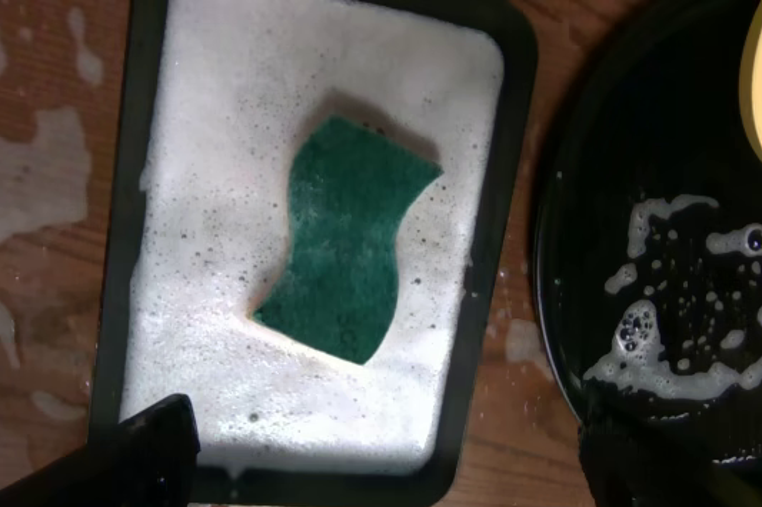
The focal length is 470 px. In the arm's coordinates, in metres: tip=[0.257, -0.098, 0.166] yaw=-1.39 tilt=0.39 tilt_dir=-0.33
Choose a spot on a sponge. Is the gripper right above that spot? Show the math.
Sponge: at (342, 244)
Spot straight below the gripper: (330, 290)
Error right in the picture ≈ 0.006 m
Error up in the picture ≈ 0.023 m
Picture right, in the arm's axes = (cos(yaw), sin(yaw)) = (cos(-1.39), sin(-1.39)) = (0.180, -0.984)
Picture up, in the arm's axes = (-sin(yaw), cos(yaw)) = (0.984, 0.180)
Move = error right × picture right + error up × picture up = 0.006 × (0.180, -0.984) + 0.023 × (0.984, 0.180) = (0.024, -0.002) m
Target = tip + move = (0.257, -0.098) + (0.024, -0.002) = (0.281, -0.100) m
Length of the move = √(0.024² + (-0.002)²) = 0.024 m
Lined up (within 0.02 m)? 0.024 ≥ 0.02, so no
